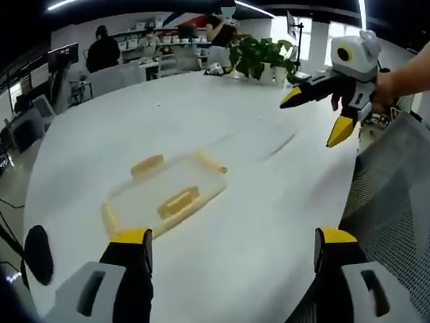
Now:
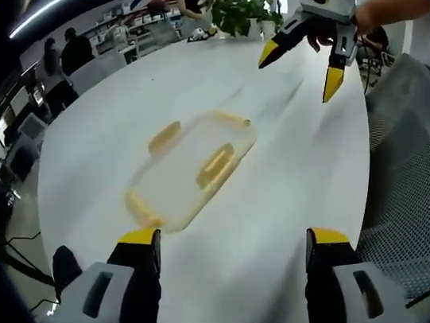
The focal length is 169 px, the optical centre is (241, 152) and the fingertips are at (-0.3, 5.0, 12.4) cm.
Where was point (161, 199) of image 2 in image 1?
[129, 218]
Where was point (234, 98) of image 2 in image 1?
[221, 142]
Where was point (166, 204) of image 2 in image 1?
[131, 223]
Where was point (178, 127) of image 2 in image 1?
[161, 160]
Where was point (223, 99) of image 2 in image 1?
[212, 141]
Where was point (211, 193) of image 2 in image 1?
[170, 226]
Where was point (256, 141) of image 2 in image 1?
[226, 187]
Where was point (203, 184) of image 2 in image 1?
[163, 216]
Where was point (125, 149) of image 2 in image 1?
[114, 165]
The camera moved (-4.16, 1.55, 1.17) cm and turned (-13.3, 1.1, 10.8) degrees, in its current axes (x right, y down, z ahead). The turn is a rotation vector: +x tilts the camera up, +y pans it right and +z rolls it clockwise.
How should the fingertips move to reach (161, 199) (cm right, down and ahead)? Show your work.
In image 1: (129, 218)
Lens distortion: too large to triangulate
Depth by eye ≈ 18.0 cm
Right of the camera ≈ -9.6 cm
Down from the camera ≈ 5.6 cm
Offset = (right, down, depth) - fingertips = (-9.6, 5.6, 18.0) - (-0.3, 5.0, 12.4) = (-9.3, 0.6, 5.6) cm
Is that point where the fingertips would close? no
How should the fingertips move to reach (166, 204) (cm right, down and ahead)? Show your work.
In image 1: (131, 223)
Lens distortion: too large to triangulate
Depth by eye ≈ 17.5 cm
Right of the camera ≈ -8.7 cm
Down from the camera ≈ 6.1 cm
Offset = (right, down, depth) - fingertips = (-8.7, 6.1, 17.5) - (-0.3, 5.0, 12.4) = (-8.4, 1.1, 5.1) cm
Is that point where the fingertips would close? no
